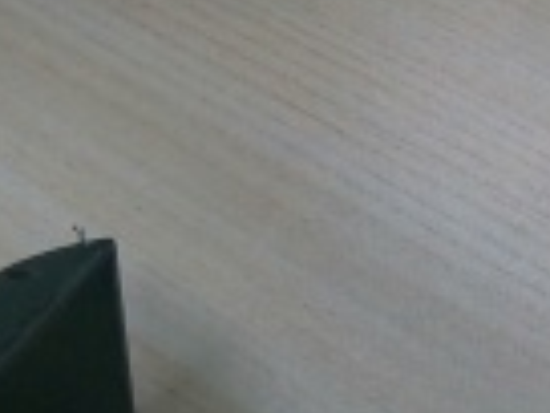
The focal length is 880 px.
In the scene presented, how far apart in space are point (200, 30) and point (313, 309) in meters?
0.049

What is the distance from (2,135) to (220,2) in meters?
0.037

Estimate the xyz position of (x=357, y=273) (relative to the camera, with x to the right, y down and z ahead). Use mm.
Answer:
(11, 9, 114)

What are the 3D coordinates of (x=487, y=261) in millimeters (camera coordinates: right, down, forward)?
(28, 7, 112)

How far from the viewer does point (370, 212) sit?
118 millimetres

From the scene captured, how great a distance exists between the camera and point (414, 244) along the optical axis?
4.50 inches

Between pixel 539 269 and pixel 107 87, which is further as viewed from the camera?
pixel 107 87

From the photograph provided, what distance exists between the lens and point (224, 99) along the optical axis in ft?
0.427

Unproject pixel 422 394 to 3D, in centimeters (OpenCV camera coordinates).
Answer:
(1.8, 2.3, 10.5)

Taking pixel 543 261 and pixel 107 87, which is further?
pixel 107 87

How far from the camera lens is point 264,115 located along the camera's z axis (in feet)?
0.419

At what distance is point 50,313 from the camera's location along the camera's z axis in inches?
3.02

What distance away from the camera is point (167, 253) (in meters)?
0.120

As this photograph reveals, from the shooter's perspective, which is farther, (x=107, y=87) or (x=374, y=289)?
(x=107, y=87)

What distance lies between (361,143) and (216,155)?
0.020m

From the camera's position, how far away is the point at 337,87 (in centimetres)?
12.8

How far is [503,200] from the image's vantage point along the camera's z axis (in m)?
0.115

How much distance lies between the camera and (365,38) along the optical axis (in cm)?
13.1

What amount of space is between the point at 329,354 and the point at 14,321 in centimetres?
4.5
